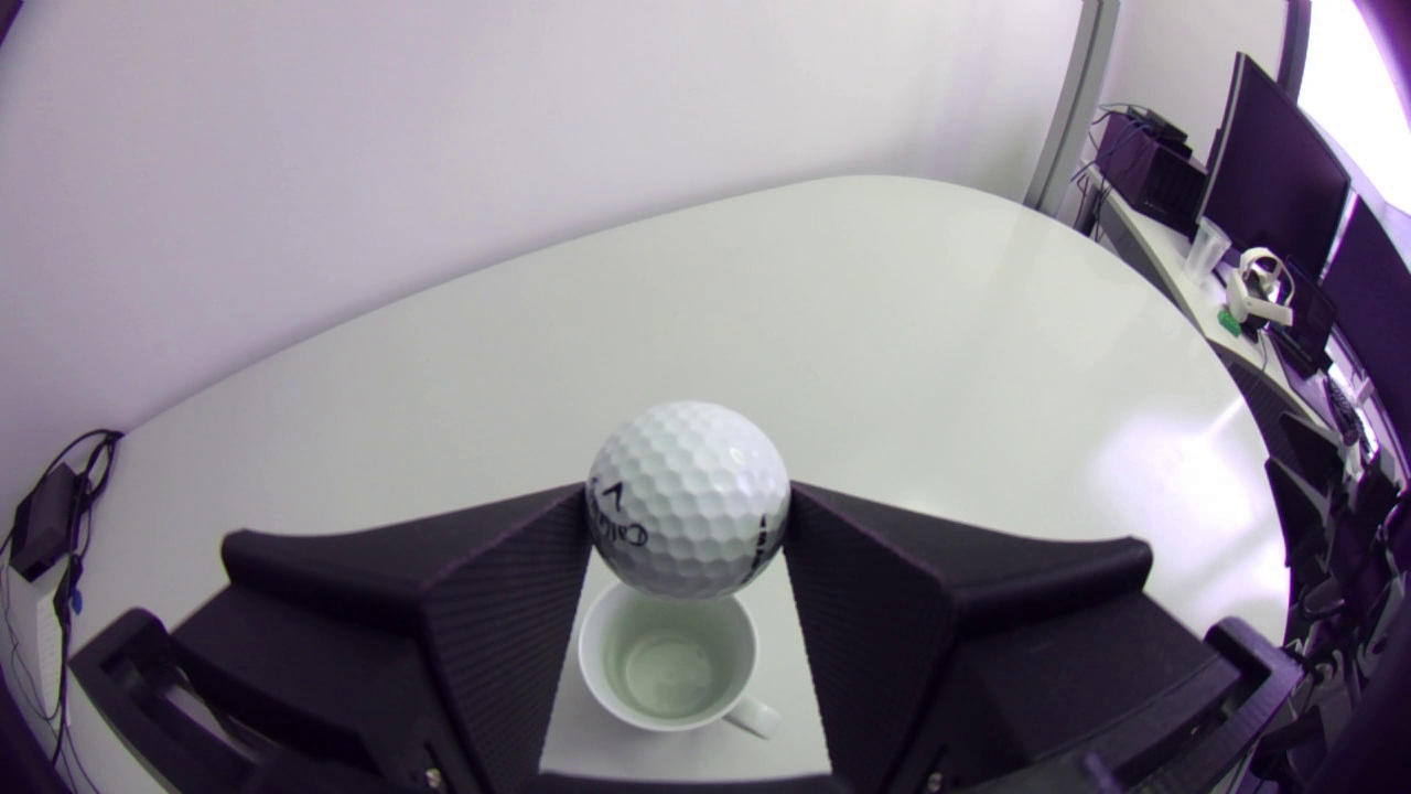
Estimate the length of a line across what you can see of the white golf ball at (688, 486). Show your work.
Real size ≈ 4.9 cm
Edges: (688, 400), (688, 599)
Size in the image = 599 - 400 = 199 px
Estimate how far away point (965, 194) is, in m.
0.721
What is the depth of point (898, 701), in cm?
6.0
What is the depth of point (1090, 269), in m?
0.605
